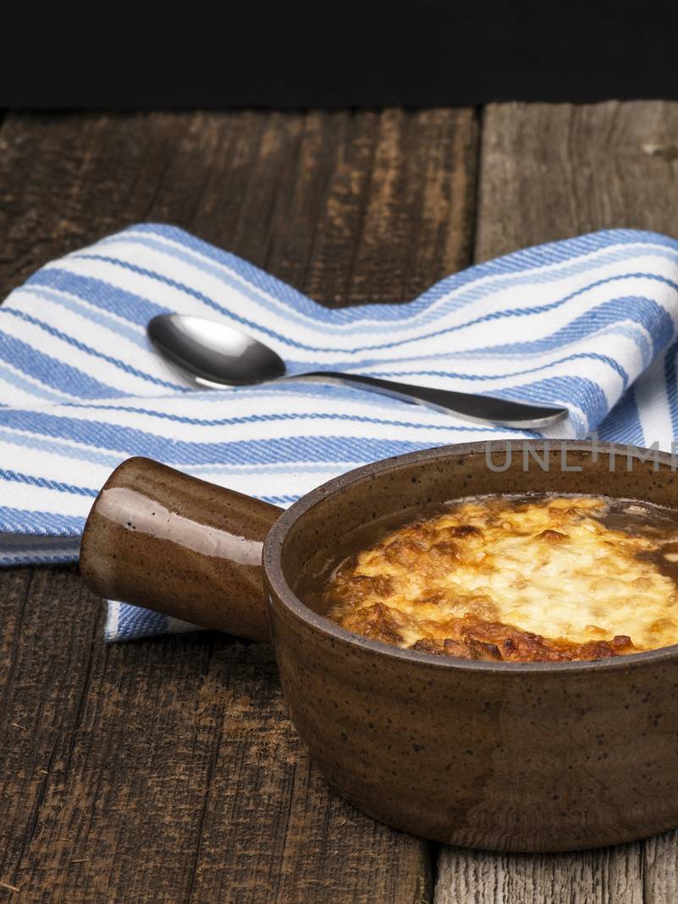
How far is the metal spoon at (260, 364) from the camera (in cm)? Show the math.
Opposite edges: (148, 325), (557, 426)
Physical size across the view ≈ 12.8 cm
Size in pixels = √((557 − 148)² + (426 − 325)²) = 421 px
Focal length ≈ 3590 px
Depth = focal length × physical size ÷ size in pixels = 3590 × 12.8 ÷ 421 = 109.1 cm
